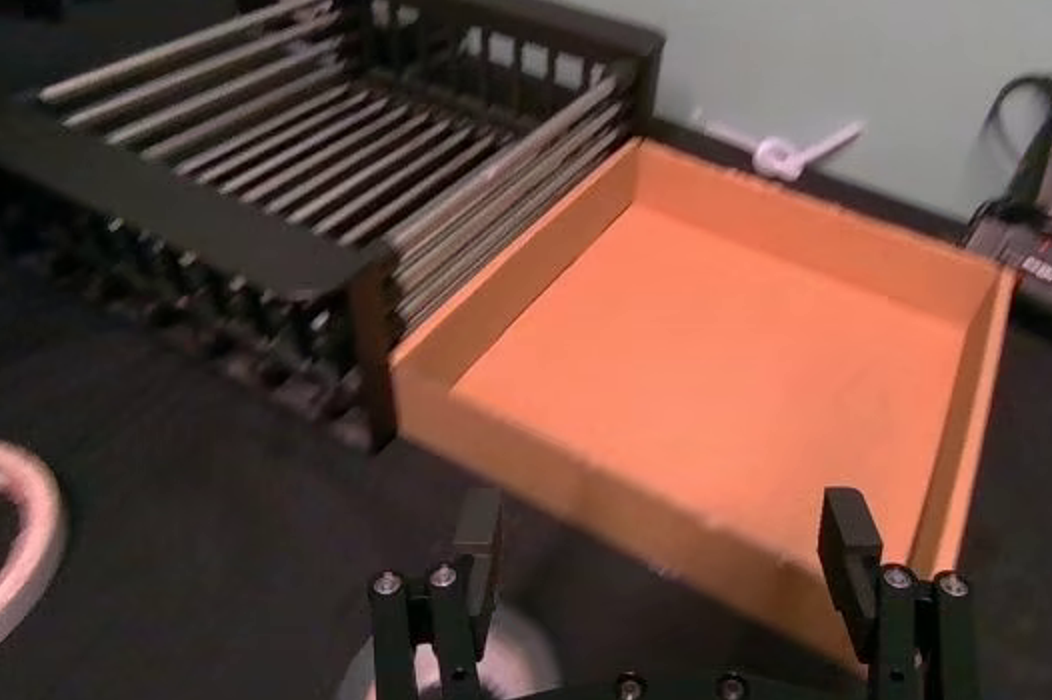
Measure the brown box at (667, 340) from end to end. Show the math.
Real span ≈ 20.2 cm
Endpoints: (498, 258), (970, 488)
Span in pixels = √((970 − 498)² + (488 − 258)²) = 525 px
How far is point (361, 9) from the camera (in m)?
0.486
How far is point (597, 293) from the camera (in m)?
0.384
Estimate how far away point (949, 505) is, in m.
0.259
